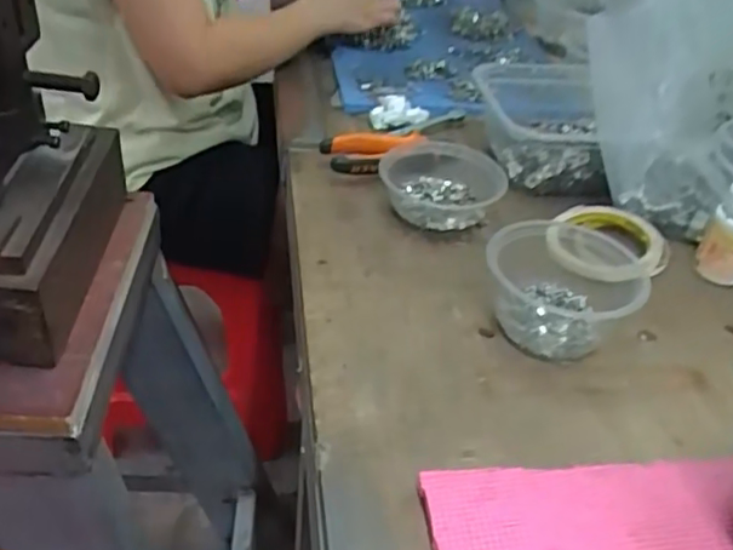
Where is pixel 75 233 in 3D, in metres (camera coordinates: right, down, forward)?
(-0.247, -0.035, 0.599)

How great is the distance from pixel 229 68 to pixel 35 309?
50.6 centimetres

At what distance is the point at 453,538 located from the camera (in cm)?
39.0

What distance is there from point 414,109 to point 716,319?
0.369 metres

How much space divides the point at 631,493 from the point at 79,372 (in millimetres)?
387

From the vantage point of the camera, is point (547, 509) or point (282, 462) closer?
point (547, 509)

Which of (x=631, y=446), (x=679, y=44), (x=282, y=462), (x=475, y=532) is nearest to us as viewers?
(x=475, y=532)

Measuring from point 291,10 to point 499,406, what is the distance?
556mm

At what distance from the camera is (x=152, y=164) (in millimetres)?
886

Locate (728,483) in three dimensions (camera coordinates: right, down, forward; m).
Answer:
(0.218, 0.126, 0.432)

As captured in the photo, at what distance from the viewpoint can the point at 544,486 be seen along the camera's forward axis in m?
0.423

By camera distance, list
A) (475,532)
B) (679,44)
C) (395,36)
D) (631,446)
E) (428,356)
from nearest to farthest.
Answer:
(475,532) → (631,446) → (428,356) → (679,44) → (395,36)

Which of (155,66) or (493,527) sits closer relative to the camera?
(493,527)

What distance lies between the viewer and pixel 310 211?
65.3cm

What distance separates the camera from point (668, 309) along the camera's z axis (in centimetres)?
58.8

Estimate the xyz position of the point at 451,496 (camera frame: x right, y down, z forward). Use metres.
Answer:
(0.049, 0.127, 0.408)

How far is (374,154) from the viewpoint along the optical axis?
0.707m

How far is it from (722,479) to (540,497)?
11.7 centimetres

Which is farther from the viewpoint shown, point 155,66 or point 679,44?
point 155,66

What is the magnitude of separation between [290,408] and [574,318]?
77.3 centimetres

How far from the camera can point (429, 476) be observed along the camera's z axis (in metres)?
0.417

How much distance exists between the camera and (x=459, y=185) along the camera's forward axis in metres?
0.670

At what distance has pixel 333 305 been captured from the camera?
0.552 meters
